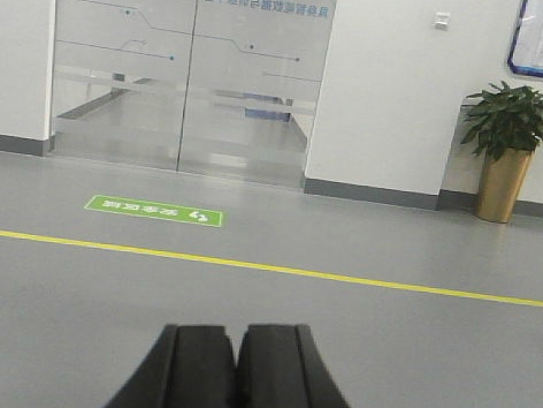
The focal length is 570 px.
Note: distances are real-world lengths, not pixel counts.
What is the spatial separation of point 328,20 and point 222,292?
88.12 inches

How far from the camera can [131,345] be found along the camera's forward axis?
6.015 ft

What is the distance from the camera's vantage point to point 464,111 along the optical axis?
407.6 centimetres

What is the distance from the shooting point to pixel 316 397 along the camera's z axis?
101 mm

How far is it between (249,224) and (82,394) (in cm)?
175.2

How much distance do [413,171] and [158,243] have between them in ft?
6.893

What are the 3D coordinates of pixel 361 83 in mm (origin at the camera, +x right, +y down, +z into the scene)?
(608, -812, 3892)

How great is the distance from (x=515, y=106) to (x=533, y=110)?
0.104 meters

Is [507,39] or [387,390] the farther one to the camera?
[507,39]

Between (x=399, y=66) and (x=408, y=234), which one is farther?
(x=399, y=66)

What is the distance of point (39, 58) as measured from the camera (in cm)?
372.5

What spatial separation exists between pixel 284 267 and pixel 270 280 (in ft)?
0.570

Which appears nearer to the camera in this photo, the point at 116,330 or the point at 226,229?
the point at 116,330

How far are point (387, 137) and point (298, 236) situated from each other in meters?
1.260

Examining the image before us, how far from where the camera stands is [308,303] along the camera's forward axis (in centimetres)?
235.8

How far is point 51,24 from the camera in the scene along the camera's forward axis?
368.4 cm

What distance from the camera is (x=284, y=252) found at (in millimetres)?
2859

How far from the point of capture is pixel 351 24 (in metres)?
3.787

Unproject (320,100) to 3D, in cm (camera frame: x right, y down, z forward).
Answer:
(33.5, -70.4, 391.1)

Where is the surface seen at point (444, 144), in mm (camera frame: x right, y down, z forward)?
(1193, -410, 4043)

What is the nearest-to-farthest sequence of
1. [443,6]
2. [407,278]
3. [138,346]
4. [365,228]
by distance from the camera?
[138,346], [407,278], [365,228], [443,6]

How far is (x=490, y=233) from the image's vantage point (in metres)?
3.802

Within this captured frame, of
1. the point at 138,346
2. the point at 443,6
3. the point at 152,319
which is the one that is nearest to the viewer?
the point at 138,346
